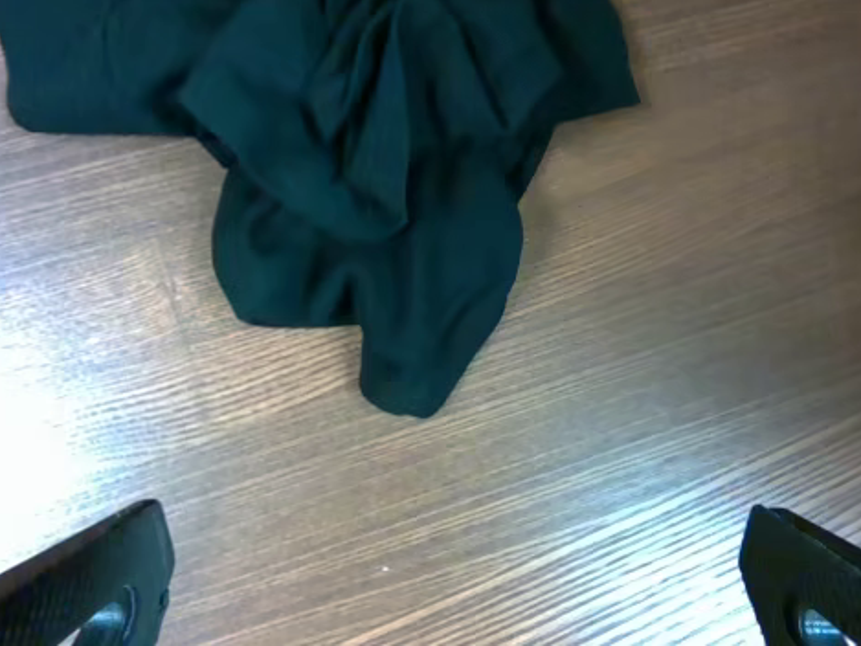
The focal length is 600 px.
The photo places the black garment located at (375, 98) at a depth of 249 mm.
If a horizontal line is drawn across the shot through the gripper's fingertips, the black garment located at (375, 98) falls above it.
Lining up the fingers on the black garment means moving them 41 mm to the left and 50 mm up.
